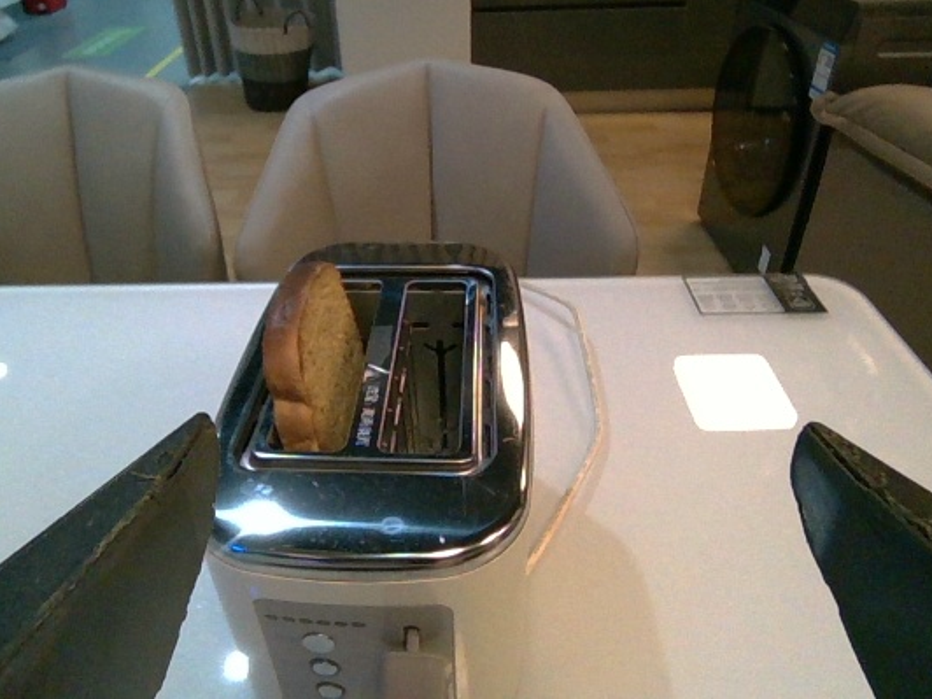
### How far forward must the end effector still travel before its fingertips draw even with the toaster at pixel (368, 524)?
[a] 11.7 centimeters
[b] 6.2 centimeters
a

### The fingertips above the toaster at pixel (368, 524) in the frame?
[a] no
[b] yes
b

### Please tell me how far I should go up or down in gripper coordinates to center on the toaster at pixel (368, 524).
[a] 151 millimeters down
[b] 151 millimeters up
a

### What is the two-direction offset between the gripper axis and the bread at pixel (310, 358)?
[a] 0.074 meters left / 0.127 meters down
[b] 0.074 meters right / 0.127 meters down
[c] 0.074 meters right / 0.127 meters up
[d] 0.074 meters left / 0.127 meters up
a

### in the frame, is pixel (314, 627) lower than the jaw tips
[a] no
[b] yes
b

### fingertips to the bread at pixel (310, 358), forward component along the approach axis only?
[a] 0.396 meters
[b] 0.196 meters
b

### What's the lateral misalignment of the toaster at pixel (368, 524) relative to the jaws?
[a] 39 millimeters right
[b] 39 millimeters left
b

